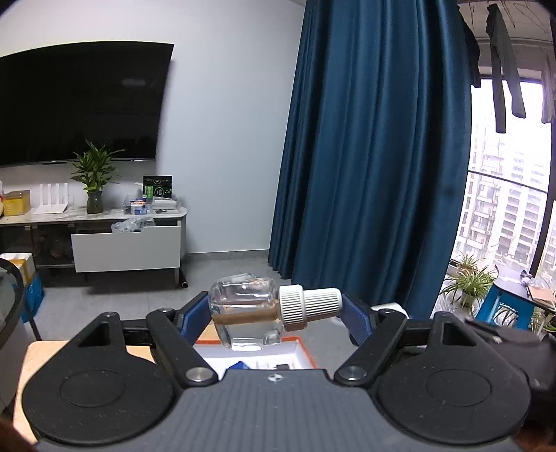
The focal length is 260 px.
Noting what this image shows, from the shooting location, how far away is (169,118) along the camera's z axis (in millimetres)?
1443

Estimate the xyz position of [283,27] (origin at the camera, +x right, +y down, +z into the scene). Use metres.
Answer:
(0.048, -1.614, 1.501)

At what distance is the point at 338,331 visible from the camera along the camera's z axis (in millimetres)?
1259

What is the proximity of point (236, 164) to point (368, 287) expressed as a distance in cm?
117.8

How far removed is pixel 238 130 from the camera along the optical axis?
5.477ft

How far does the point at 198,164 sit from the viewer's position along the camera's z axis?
64.48 inches

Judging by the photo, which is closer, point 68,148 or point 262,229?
point 68,148

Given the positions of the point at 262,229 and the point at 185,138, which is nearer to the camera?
the point at 185,138

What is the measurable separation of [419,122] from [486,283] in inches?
57.07

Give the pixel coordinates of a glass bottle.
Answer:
(244, 317)

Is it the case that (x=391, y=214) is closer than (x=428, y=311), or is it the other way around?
(x=428, y=311)

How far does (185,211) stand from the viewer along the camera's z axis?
146.8cm

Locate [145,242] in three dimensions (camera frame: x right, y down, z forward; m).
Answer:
(-0.663, 0.018, 1.197)

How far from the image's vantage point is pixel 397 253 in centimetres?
108.8

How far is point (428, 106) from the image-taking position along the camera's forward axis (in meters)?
0.856

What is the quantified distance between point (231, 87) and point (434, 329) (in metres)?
1.848

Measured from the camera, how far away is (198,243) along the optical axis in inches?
72.30

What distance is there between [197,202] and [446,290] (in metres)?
2.055
